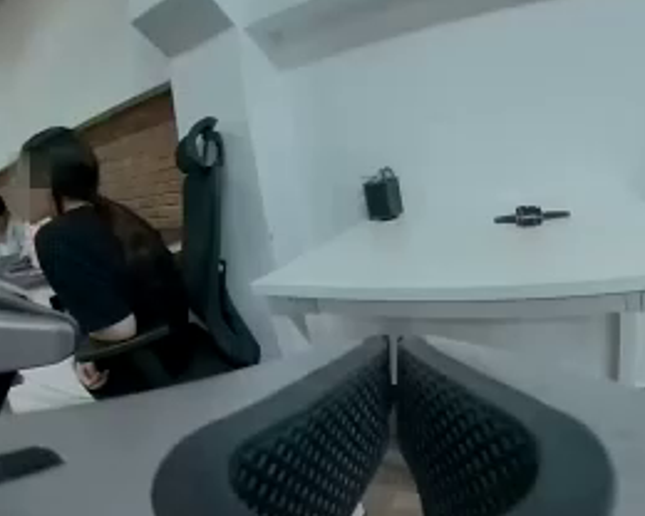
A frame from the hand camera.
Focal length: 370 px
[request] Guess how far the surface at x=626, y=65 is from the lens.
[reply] 79.6 centimeters
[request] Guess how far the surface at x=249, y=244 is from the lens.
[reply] 153.5 centimeters
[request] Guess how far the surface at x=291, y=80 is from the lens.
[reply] 142.8 centimeters
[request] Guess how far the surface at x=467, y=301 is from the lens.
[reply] 62.7 centimeters
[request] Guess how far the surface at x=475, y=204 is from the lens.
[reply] 116.8 centimeters
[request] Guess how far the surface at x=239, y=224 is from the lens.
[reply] 153.7 centimeters
